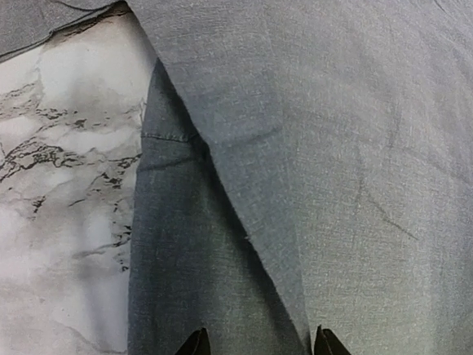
Input: Determine whether the grey cloth @ (325, 182) is positioned to the right of the gripper in the frame. Yes or no?
Output: Yes.
Input: For alignment with the grey cloth @ (325, 182), how much vertical motion in the tool frame does the gripper need?
Output: 4.5 cm up.
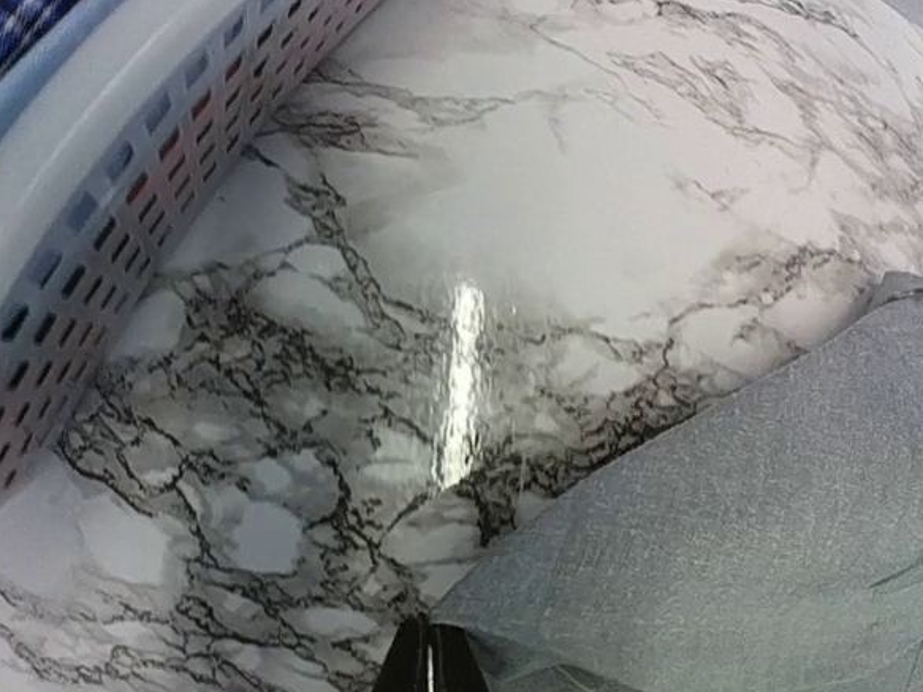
Input: Determine whether the cloth @ (738, 559) is positioned to the right of the gripper in the frame. Yes or no?
Output: Yes.
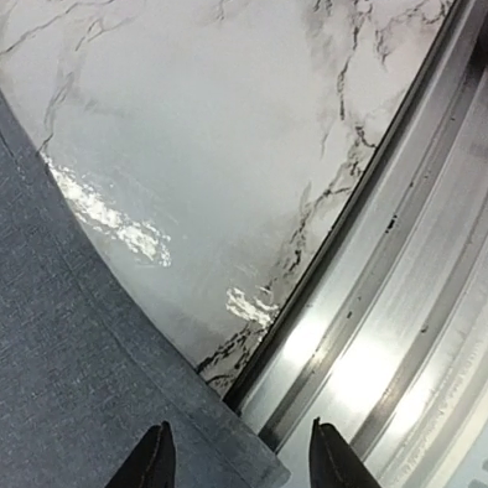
Input: Determine whether the grey cloth @ (22, 373) is positioned to the right of the gripper in the frame. Yes or no?
Output: No.
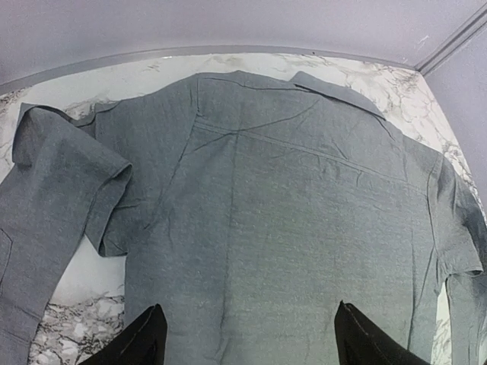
Input: Determine whether the grey cloth @ (276, 203) is positioned to the right of the gripper in the frame. Yes or no?
Output: Yes.
